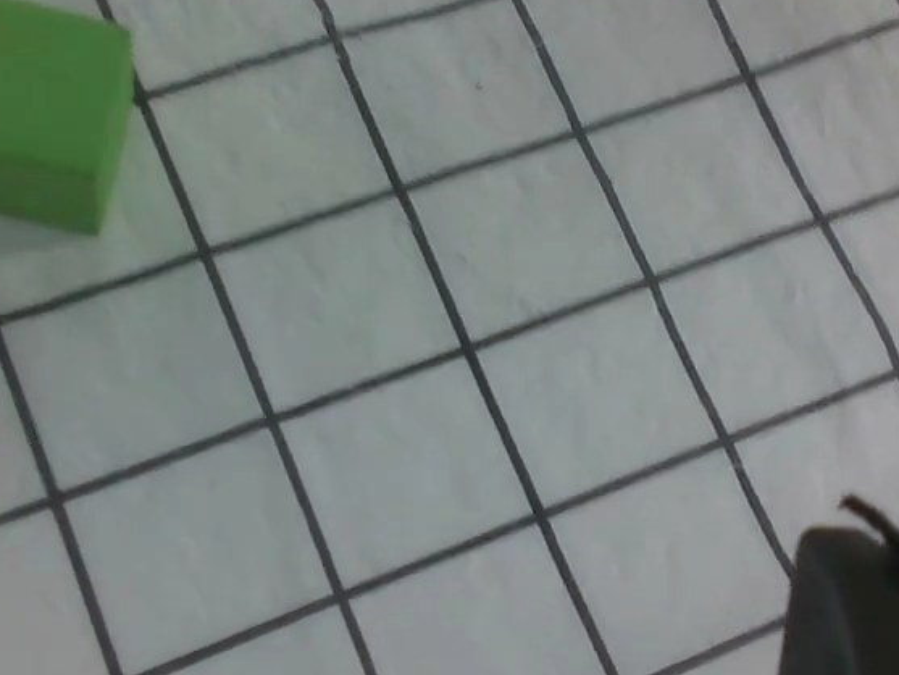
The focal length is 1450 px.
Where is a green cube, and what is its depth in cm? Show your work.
Position in the image: (34, 75)
Opposite edges: (4, 212), (55, 10)
Size in pixels = sqrt((55 - 4)**2 + (212 - 10)**2) = 208 px
Physical size ~ 4.4 cm
Depth = focal length * physical size / size in pixels = 1450 * 4.4 / 208 = 30.7 cm
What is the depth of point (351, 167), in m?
0.329
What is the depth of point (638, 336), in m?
0.327
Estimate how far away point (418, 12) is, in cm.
34.6
